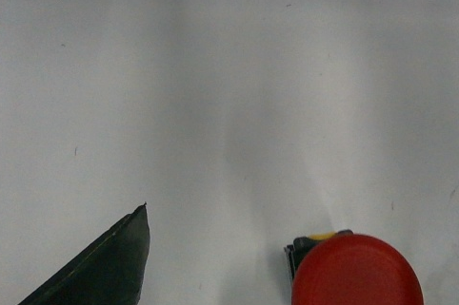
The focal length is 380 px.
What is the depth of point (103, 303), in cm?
8.1
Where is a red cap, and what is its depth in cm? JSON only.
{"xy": [356, 296], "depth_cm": 10.7}
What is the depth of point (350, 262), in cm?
10.9
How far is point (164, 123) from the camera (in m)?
0.199
